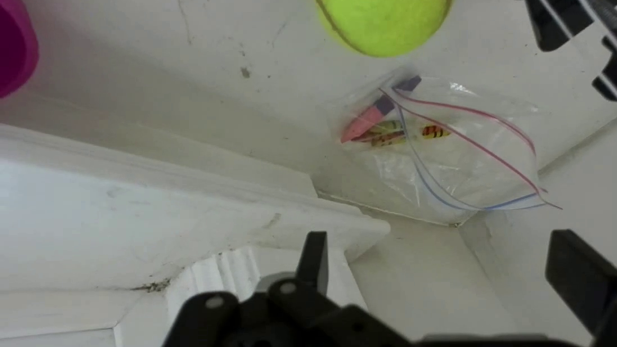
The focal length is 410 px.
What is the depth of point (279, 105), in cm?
25.9
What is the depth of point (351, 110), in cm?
29.0
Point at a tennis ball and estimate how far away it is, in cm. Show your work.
Location: (381, 17)
Edges: (321, 20), (442, 20)
Size in pixels = 442 - 321 = 121 px
True size: about 5.1 cm
Distance from the camera = focal length * true size / size in pixels = 410 * 5.1 / 121 = 17.3 cm
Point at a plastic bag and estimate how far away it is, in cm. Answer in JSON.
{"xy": [448, 124], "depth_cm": 25.0}
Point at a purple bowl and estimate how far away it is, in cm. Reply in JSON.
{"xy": [18, 40], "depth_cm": 14.0}
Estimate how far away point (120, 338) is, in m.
0.208
